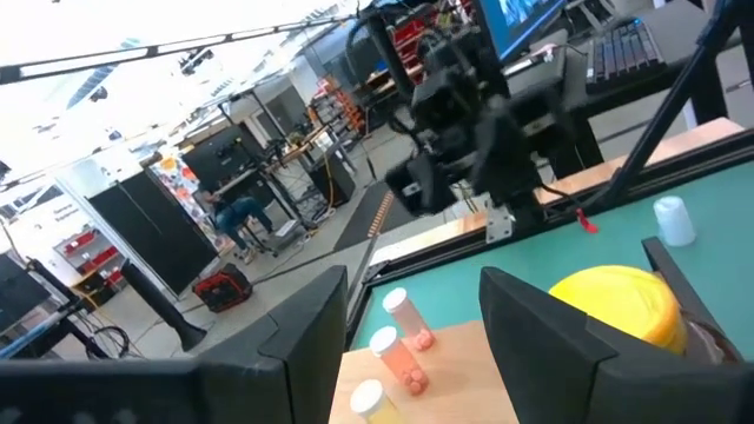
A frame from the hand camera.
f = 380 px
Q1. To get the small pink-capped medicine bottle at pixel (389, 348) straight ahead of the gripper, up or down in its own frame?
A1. Down.

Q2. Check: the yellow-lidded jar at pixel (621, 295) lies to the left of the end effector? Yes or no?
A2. No.

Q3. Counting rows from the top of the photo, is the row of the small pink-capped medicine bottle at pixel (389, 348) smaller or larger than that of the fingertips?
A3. Larger.

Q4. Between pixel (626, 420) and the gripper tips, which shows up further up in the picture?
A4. The gripper tips.

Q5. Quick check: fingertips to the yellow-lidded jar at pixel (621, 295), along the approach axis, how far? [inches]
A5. 1.1 in.

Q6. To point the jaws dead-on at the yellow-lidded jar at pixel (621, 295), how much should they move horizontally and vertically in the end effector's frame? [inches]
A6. Right 3.2 in / down 0.8 in.

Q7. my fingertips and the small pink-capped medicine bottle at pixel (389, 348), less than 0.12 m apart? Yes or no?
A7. No.

